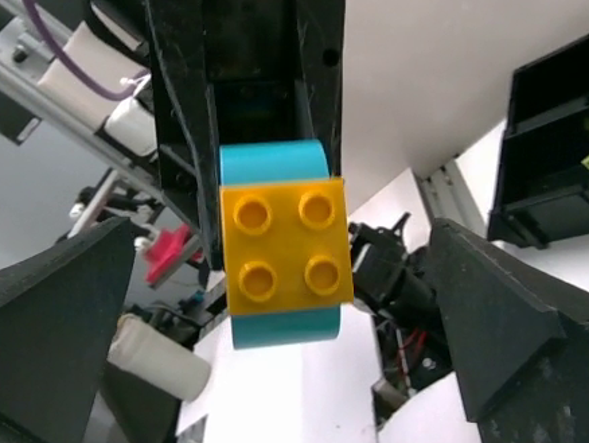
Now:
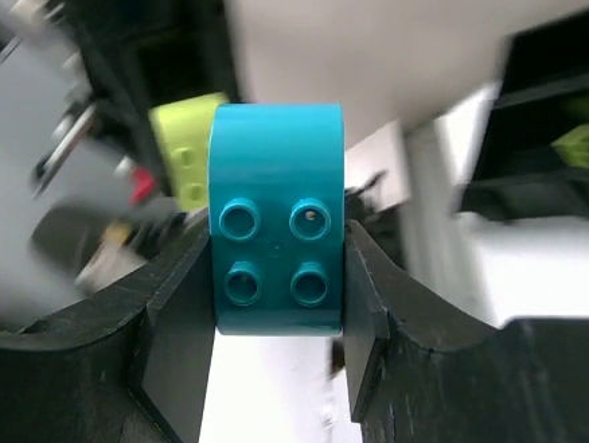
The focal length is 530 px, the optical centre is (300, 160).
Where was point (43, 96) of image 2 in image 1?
[55, 185]
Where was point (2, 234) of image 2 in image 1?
hidden
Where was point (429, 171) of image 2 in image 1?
[453, 210]
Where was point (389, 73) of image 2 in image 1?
[401, 120]
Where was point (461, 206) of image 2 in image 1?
[489, 236]
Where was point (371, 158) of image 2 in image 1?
[392, 204]
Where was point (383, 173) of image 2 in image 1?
[407, 216]
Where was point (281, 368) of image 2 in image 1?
[323, 426]
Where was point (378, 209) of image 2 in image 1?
[410, 250]
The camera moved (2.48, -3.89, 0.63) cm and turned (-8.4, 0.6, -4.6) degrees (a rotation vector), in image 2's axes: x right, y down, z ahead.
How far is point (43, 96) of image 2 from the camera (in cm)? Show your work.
Match in image 1: (55, 185)
Lens distortion: small
With the camera's turn undone = (55, 185) rotated by (8.4, -0.6, 4.6) degrees = (48, 87)
Disparity in y = 87 - 96 = -9 px, too small to triangulate
Estimated depth: about 256.2 cm
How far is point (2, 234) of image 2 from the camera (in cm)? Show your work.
Match in image 1: hidden, so can't triangulate
Estimated depth: about 264.2 cm
